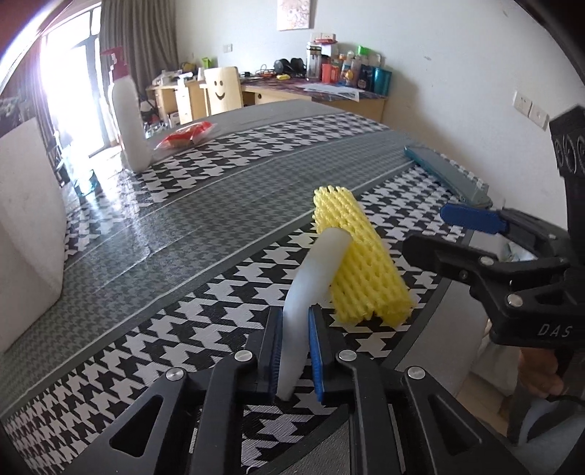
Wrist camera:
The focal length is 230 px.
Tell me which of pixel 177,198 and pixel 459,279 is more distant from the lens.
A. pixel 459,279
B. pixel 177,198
B
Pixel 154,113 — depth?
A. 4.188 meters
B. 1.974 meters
B
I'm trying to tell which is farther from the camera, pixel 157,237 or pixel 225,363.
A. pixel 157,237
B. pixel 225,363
A
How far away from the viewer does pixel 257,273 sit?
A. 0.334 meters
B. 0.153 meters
B
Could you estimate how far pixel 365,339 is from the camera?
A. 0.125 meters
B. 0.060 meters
A
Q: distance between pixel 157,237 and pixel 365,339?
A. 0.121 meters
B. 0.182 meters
B
